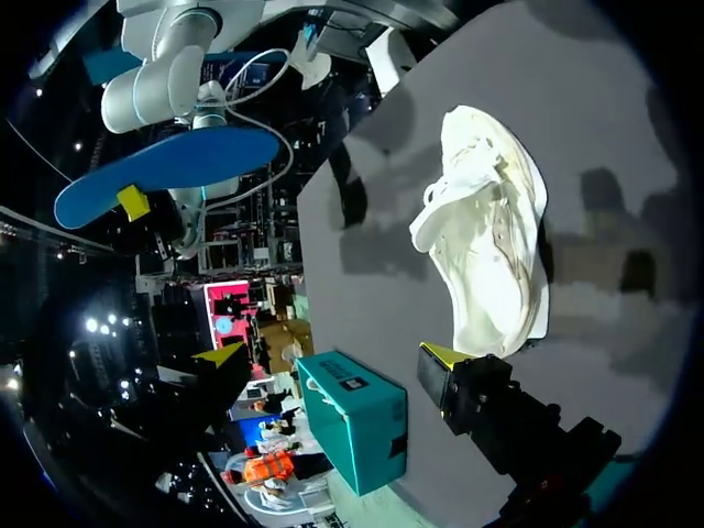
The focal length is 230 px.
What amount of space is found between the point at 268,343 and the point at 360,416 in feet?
9.734

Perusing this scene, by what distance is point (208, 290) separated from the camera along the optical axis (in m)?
5.202

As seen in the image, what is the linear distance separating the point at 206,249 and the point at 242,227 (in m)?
0.446

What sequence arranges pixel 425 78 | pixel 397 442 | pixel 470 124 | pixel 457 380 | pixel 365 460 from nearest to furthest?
pixel 457 380, pixel 470 124, pixel 425 78, pixel 365 460, pixel 397 442

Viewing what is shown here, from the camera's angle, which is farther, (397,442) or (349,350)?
(349,350)

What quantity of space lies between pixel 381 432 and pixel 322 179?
72.3 centimetres

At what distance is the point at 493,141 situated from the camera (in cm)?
18.1

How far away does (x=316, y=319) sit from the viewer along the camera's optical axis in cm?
89.4

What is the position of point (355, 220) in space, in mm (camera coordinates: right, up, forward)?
(28, 104, 559)

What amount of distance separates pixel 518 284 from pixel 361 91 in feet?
7.086

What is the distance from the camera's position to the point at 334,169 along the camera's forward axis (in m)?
0.633

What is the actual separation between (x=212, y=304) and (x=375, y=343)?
231.88 inches

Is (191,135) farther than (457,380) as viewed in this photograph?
Yes

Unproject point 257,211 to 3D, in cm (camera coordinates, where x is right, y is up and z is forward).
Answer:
(-94.1, 56.2, 238.1)

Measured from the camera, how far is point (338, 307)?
2.295 ft

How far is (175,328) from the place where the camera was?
15.793 ft

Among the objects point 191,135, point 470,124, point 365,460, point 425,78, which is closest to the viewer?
point 191,135

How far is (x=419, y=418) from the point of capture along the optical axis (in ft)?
1.250

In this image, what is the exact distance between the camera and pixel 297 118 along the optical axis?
9.025ft

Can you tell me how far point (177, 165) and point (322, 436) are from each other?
0.828 m

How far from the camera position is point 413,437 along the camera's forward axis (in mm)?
395

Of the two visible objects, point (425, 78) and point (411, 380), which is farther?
point (411, 380)

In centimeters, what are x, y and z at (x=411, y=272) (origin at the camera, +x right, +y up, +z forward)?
(11.9, -1.6, 39.8)
